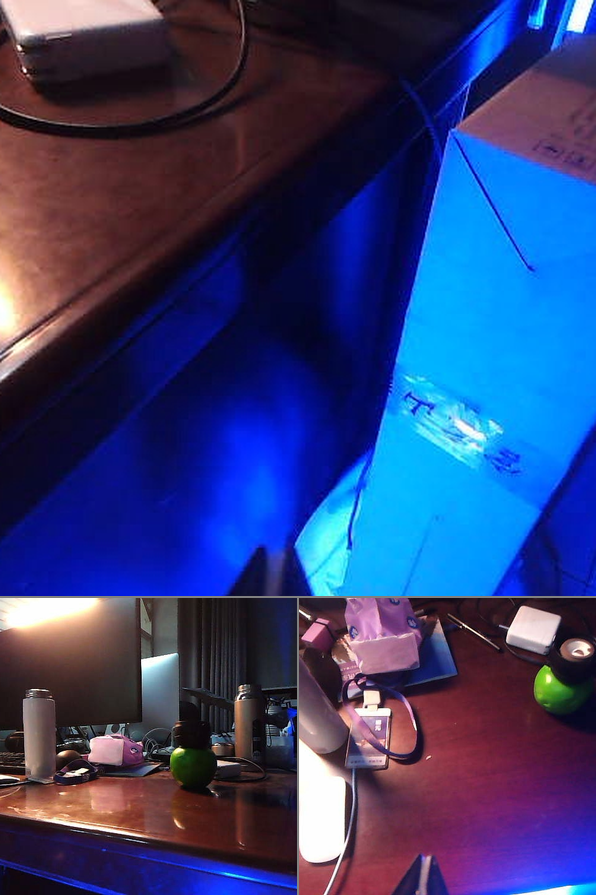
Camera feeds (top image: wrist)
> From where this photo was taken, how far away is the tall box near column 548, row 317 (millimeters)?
Roughly 320 mm.
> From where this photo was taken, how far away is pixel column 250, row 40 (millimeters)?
Roughly 434 mm.
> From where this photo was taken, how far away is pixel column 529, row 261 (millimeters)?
Roughly 311 mm.
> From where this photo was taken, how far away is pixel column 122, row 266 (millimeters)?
Roughly 269 mm.
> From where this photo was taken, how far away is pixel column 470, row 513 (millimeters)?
Roughly 440 mm.
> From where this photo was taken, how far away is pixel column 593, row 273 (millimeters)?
Roughly 293 mm.
